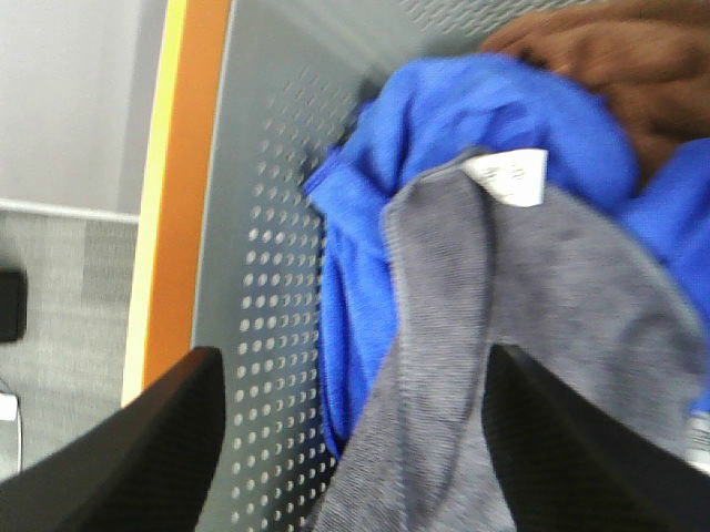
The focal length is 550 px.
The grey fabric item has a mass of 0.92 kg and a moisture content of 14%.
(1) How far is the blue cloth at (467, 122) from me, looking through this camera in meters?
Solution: Roughly 0.268 m
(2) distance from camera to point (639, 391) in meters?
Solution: Roughly 0.212 m
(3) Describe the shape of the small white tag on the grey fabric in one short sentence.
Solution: The white tag is roughly rectangular.
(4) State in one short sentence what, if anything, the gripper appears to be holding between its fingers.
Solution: The gripper does not appear to be holding anything between its open fingers.
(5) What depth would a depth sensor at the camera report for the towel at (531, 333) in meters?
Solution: Roughly 0.240 m
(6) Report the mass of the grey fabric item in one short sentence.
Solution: The grey fabric item has a mass of 0.92 kg.
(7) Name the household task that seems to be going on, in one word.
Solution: Laundry
